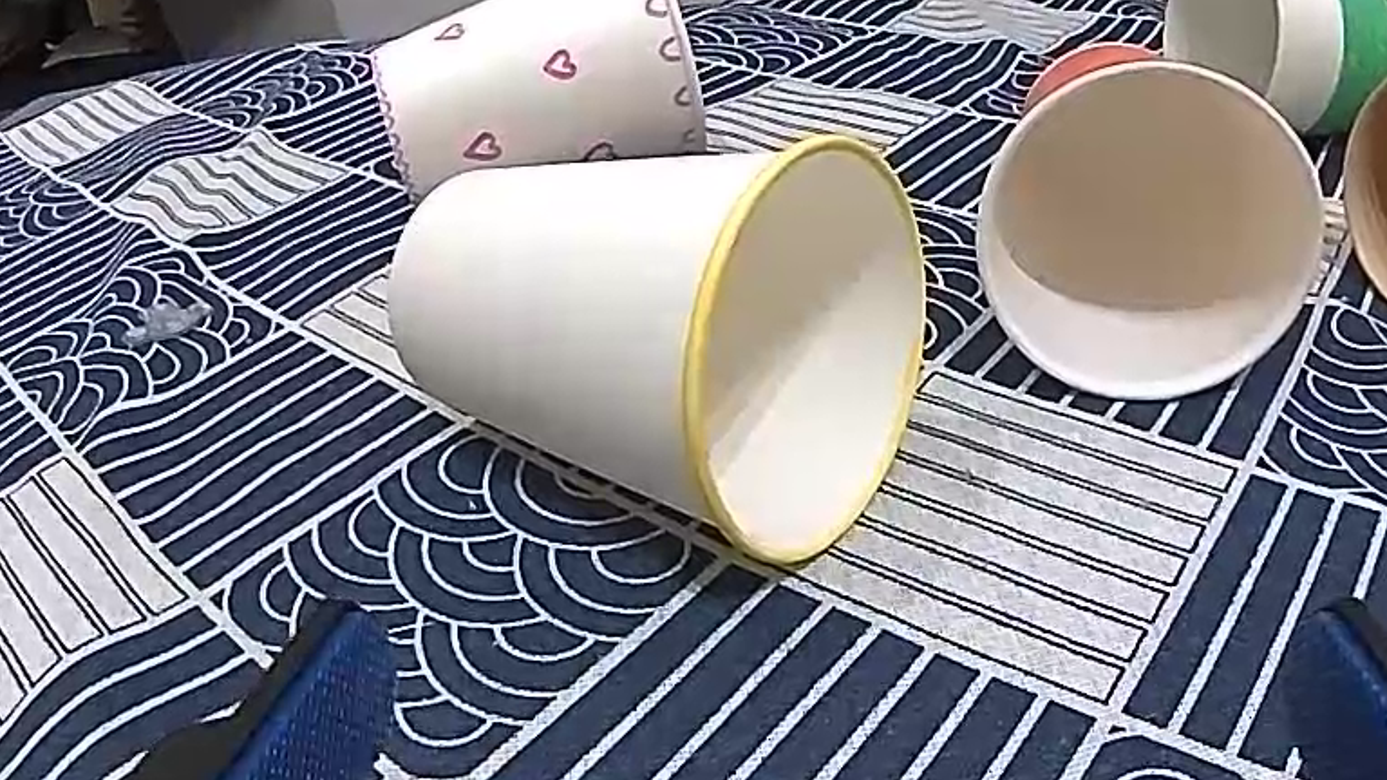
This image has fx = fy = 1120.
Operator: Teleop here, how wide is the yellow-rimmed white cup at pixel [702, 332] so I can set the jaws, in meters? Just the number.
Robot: 0.061
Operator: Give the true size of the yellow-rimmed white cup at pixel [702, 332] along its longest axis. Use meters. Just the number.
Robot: 0.104
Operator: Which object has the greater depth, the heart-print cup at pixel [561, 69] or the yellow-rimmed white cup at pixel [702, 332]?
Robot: heart-print cup
